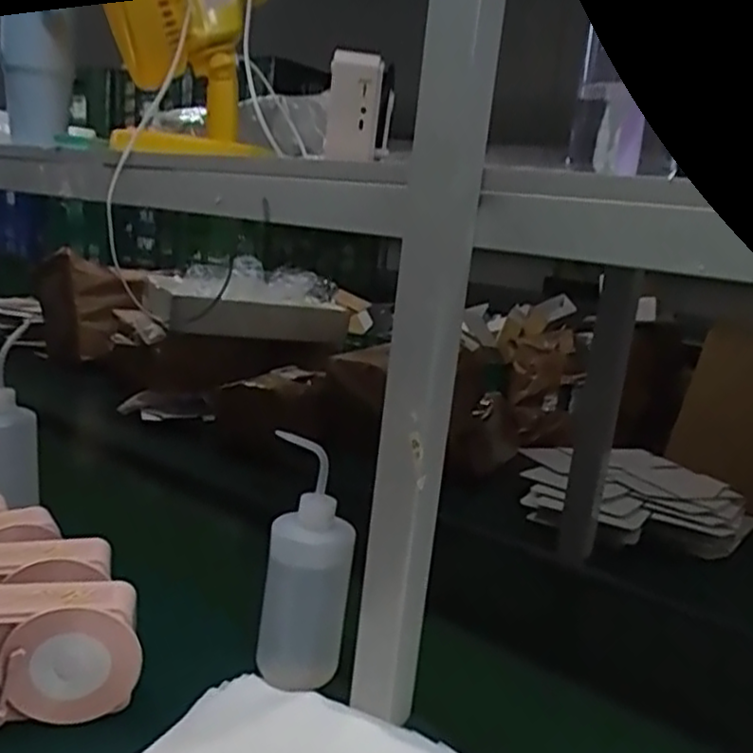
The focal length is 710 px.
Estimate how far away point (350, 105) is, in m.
0.631
